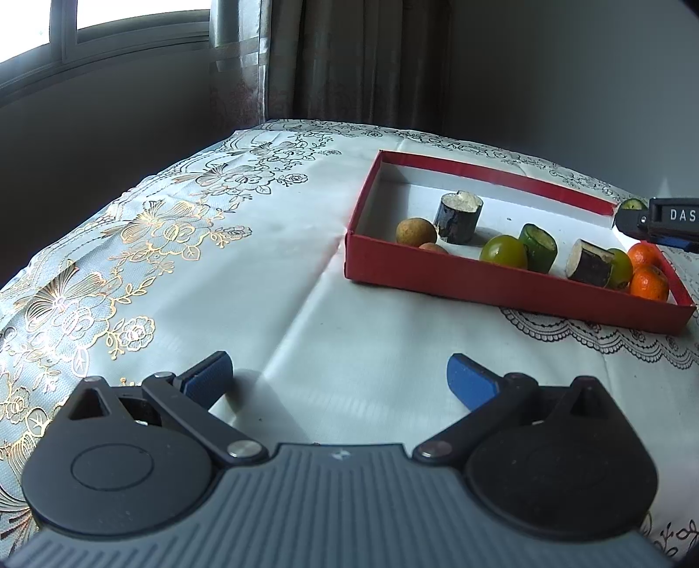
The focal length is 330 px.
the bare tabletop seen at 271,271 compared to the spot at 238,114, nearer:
The bare tabletop seen at 271,271.
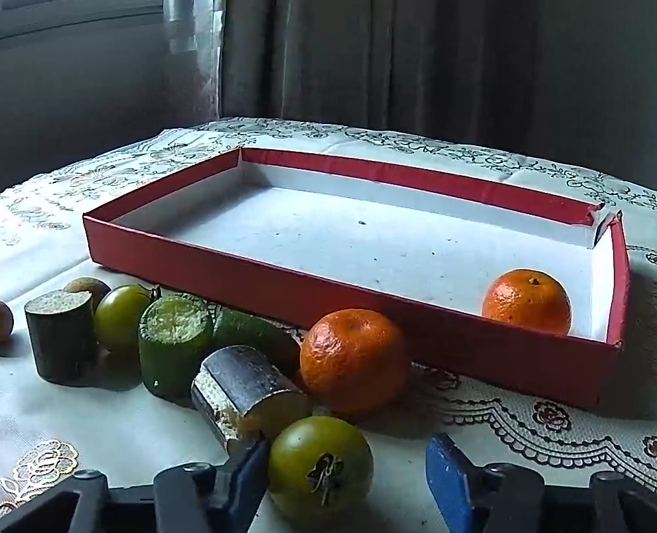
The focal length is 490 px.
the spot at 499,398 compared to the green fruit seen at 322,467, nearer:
The green fruit seen at 322,467.
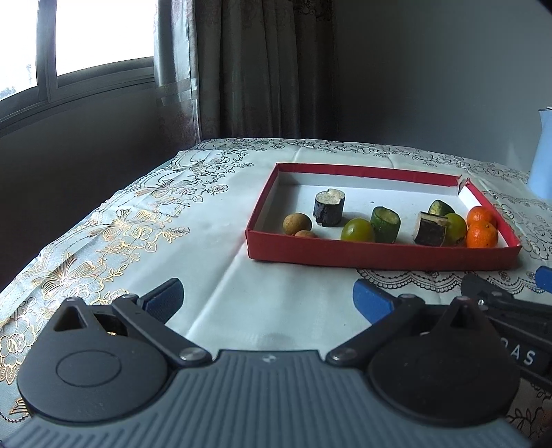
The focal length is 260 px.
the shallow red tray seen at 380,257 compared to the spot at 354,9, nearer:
The shallow red tray seen at 380,257.
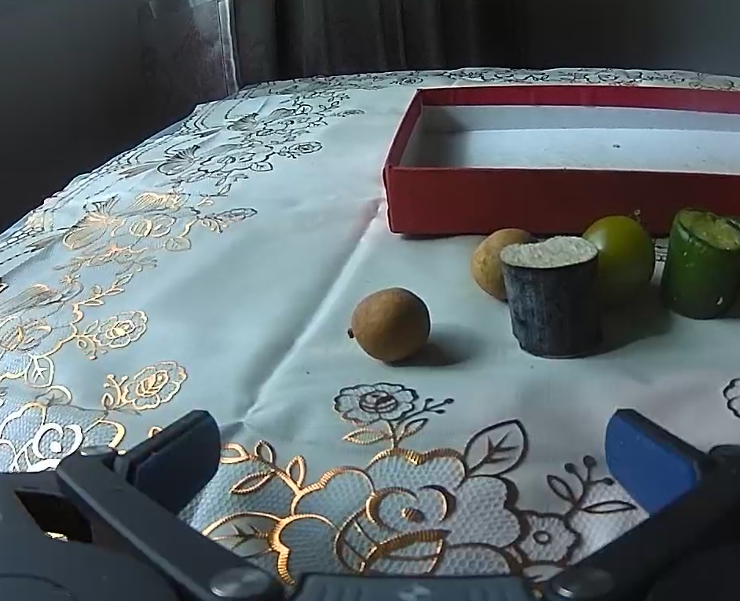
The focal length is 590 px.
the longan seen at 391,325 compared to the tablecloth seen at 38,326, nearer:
The longan.
